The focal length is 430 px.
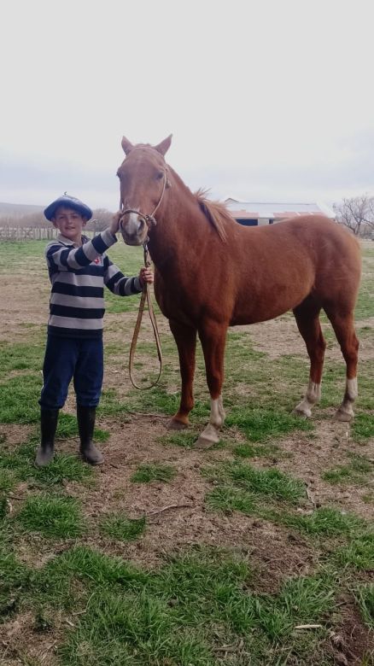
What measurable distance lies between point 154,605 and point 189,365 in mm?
2478

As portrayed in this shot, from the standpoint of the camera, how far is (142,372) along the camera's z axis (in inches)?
232

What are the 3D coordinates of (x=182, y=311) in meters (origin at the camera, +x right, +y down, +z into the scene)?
(-0.04, -0.20, 3.90)

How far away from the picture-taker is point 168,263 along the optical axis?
373cm

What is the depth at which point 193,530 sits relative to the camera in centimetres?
273

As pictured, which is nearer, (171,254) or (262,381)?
(171,254)

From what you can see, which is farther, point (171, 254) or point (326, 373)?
point (326, 373)

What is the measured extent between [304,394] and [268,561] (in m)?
2.95

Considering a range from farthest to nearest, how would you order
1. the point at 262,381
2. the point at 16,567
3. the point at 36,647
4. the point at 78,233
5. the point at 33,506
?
the point at 262,381, the point at 78,233, the point at 33,506, the point at 16,567, the point at 36,647

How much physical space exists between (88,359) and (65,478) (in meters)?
0.91

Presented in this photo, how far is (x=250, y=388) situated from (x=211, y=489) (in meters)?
2.29

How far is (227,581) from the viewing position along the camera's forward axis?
2.29 m

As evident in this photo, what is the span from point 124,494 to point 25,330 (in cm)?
558

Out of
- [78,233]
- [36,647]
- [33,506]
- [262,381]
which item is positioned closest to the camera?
[36,647]

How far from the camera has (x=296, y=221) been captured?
15.5 ft

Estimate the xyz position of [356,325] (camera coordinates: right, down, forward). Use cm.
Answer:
(349, -15, 895)

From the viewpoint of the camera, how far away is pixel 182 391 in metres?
4.33

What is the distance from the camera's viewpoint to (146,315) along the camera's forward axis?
9867 millimetres

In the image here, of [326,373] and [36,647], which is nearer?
[36,647]

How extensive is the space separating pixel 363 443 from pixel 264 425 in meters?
0.91

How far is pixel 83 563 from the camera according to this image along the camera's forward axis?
93.4 inches

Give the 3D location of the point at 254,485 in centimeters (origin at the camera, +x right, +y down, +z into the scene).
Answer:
(50, 113, 322)

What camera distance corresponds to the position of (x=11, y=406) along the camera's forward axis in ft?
14.9
